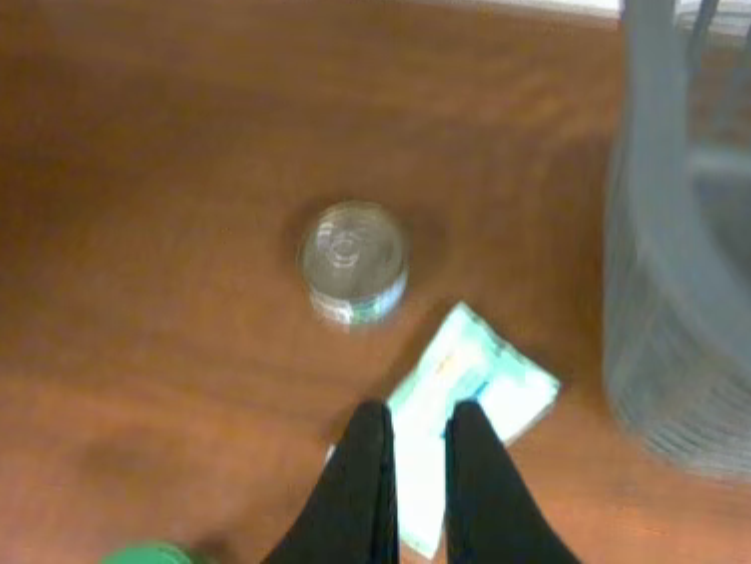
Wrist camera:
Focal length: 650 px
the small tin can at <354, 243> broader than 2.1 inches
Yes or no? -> Yes
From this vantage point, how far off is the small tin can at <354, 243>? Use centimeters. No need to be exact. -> 45 centimeters
